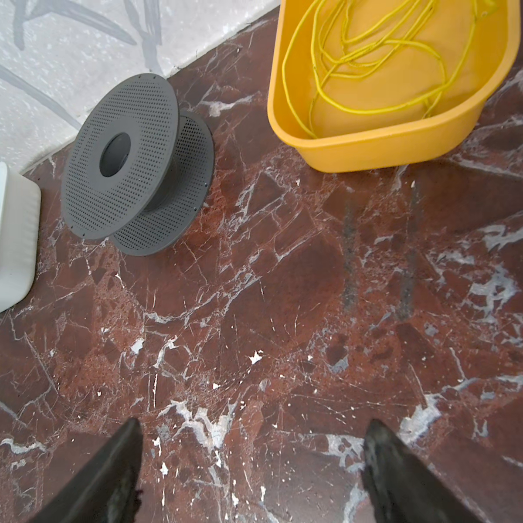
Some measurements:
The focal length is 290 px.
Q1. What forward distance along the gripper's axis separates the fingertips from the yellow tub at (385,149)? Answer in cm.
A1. The yellow tub at (385,149): 17.0 centimeters.

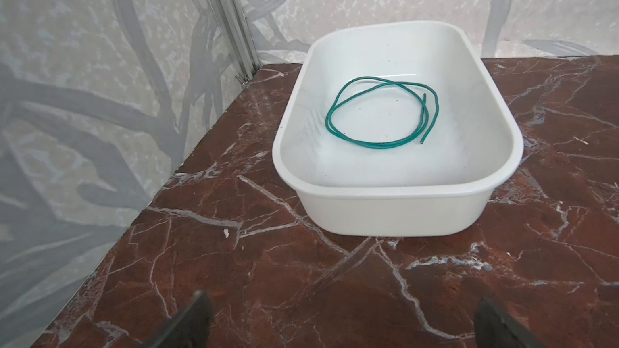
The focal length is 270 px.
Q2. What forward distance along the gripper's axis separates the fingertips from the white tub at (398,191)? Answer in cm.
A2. The white tub at (398,191): 6.8 centimeters.

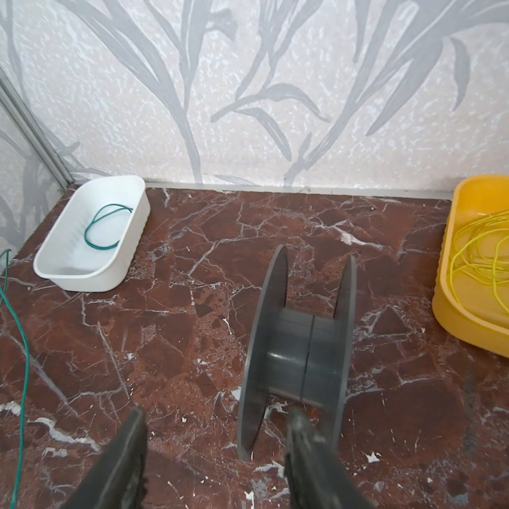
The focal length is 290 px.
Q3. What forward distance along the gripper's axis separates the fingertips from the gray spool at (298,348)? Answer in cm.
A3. The gray spool at (298,348): 13.1 centimeters.

